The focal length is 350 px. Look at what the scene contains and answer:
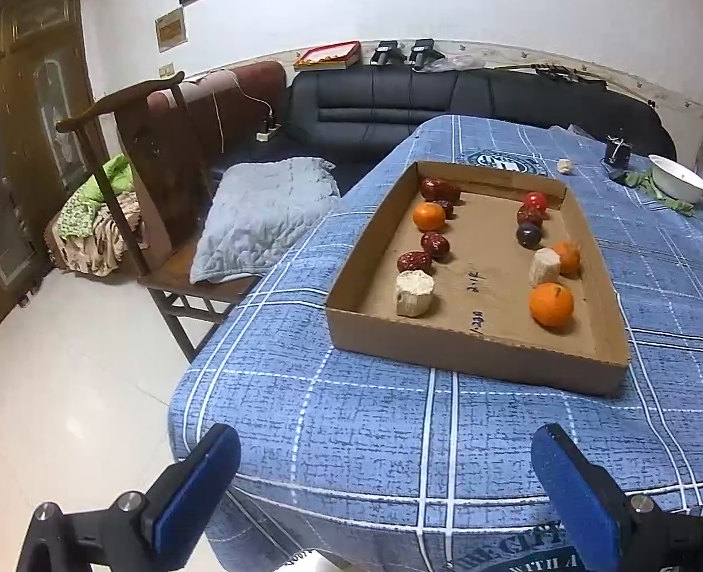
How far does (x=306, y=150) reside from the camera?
5.183ft

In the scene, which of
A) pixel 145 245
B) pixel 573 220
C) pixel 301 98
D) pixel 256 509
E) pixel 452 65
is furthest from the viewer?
pixel 301 98

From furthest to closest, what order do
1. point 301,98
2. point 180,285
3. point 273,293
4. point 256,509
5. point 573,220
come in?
point 301,98 > point 180,285 > point 573,220 > point 273,293 > point 256,509

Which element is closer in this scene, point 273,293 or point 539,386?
point 539,386

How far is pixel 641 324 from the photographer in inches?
8.96

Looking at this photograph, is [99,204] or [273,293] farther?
[99,204]

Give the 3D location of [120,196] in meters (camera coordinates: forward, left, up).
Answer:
(1.673, 1.328, 0.542)

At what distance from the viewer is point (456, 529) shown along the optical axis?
0.133 metres

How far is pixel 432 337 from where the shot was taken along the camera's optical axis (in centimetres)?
20.1

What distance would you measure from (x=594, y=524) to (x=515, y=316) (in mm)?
206

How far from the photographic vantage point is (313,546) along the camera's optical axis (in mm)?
189

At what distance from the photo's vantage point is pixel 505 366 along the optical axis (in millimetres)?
192

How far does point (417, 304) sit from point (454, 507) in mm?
141

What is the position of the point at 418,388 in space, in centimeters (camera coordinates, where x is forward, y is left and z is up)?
(19.9, -3.9, -6.0)

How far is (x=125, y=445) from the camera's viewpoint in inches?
36.01

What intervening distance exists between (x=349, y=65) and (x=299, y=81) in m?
0.255

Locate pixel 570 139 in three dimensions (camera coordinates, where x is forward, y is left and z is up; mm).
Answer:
(669, -504, 366)

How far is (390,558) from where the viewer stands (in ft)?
0.503

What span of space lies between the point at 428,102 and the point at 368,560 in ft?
5.046

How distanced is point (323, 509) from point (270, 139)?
64.82 inches

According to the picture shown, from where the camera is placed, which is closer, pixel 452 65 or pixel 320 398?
pixel 320 398

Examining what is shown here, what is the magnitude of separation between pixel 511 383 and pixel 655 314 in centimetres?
18.9

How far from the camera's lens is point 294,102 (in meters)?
1.556
